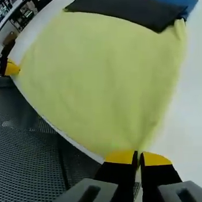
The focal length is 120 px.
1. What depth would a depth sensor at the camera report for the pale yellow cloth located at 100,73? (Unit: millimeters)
About 161 mm.
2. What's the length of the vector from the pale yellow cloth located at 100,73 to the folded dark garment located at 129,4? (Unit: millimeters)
About 176 mm.
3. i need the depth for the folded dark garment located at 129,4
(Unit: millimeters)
About 193 mm.
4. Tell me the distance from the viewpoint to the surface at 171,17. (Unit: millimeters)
About 145 mm.
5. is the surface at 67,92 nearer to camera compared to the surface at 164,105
No.
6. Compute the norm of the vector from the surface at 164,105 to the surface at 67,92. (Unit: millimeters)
About 131 mm.
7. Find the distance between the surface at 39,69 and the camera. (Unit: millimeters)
About 220 mm.
